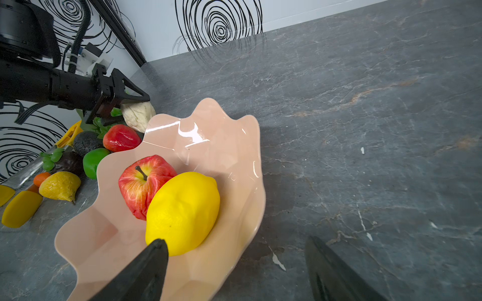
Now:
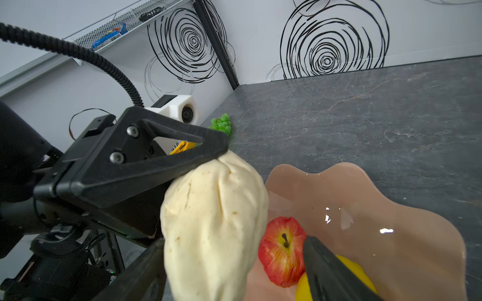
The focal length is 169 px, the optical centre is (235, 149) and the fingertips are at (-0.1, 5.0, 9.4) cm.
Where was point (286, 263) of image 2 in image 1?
[141, 191]
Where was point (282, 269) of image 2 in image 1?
[136, 198]
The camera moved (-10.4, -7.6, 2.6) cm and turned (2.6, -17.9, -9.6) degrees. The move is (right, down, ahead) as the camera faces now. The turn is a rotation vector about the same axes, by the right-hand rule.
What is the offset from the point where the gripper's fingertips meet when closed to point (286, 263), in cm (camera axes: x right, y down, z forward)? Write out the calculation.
Match in image 1: (141, 191)
Lens distortion: small
With the camera's turn undone = (141, 191) rotated by (-2.6, 17.9, 9.6) degrees = (195, 183)
Shift in x = 195 - 286 = -91 px
Pixels from centre = 195 - 235 = -40 px
Depth = (focal length × move right - pixels from centre × move ahead) / shift = (169 × (-10.4) - (-40) × 2.6) / (-91) = (-1757.6 - (-104)) / (-91) = -1653.6 / (-91) = 18.2 cm
Right of the camera ≈ 5.5 cm
Down from the camera ≈ 11.5 cm
Offset = (right, down, depth) - fingertips = (5.5, 11.5, 18.2) - (-0.1, 5.0, 9.4) = (5.6, 6.5, 8.8) cm
Would closing now pinch that exact spot? no
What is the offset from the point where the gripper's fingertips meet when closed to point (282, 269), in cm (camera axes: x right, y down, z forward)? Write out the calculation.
Match in image 1: (136, 198)
Lens distortion: small
With the camera's turn undone = (136, 198) rotated by (-2.6, 17.9, 9.6) degrees = (190, 189)
Shift in x = 190 - 282 = -92 px
Pixels from centre = 190 - 235 = -45 px
Depth = (focal length × move right - pixels from centre × move ahead) / shift = (169 × (-10.4) - (-45) × 2.6) / (-92) = (-1757.6 - (-117)) / (-92) = -1640.6 / (-92) = 17.8 cm
Right of the camera ≈ 5.0 cm
Down from the camera ≈ 11.9 cm
Offset = (right, down, depth) - fingertips = (5.0, 11.9, 17.8) - (-0.1, 5.0, 9.4) = (5.1, 6.9, 8.4) cm
Would closing now pinch that exact spot? no
